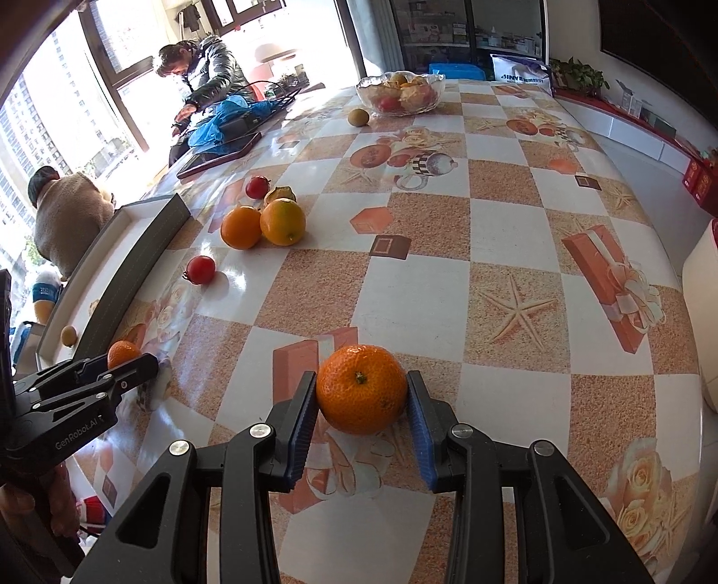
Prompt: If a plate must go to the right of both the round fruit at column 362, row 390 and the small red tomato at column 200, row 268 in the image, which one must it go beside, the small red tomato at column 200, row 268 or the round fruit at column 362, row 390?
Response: the round fruit

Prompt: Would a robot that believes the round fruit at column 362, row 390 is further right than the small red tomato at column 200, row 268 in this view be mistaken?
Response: no

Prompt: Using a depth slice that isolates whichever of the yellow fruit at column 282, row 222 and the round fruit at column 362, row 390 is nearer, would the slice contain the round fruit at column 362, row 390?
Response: yes

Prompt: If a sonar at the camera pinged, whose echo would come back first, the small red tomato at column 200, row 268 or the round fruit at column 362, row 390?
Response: the round fruit

